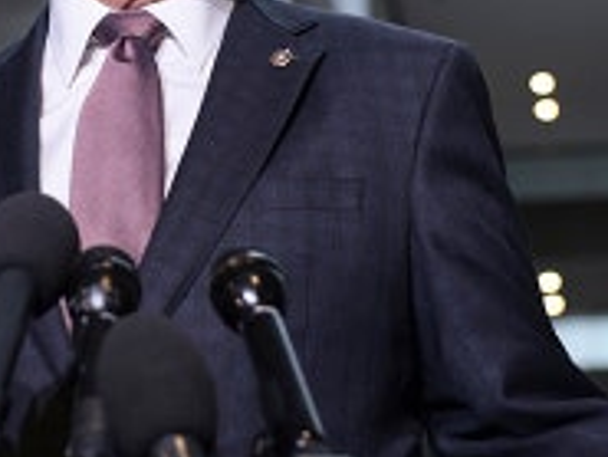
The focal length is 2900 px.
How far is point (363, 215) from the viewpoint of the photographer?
2621 millimetres

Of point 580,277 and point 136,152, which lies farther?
point 580,277

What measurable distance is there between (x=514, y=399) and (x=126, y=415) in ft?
2.18

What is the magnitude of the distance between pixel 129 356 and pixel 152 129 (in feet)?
2.20

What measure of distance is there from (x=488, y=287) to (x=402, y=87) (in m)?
0.23

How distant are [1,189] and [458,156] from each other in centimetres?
42

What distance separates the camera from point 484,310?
8.51 feet

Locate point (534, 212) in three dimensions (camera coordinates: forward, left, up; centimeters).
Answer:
(2351, -186, 13)

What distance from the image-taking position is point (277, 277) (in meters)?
2.17

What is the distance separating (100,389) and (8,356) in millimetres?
75

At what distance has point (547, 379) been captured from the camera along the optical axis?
8.54 ft

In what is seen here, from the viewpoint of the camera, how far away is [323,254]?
2583mm

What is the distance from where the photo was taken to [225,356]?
2.46 metres

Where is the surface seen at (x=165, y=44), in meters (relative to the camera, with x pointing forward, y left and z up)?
(2.78, 0.13, 0.18)

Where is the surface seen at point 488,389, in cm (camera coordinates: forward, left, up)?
(257, -16, -14)

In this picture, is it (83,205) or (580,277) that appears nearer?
(83,205)

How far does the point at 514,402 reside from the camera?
2.56 m

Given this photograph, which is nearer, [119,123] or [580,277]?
[119,123]

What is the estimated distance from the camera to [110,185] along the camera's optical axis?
259 cm

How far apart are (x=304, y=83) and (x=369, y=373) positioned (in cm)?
30

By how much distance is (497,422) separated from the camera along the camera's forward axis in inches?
101
